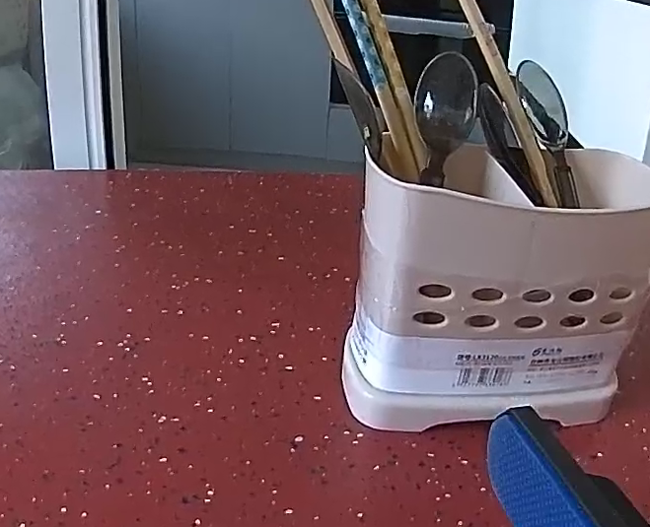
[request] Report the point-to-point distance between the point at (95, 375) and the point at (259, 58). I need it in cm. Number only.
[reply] 179.1
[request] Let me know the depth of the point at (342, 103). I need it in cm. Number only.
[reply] 200.0
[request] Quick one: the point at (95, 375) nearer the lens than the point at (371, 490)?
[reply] nope
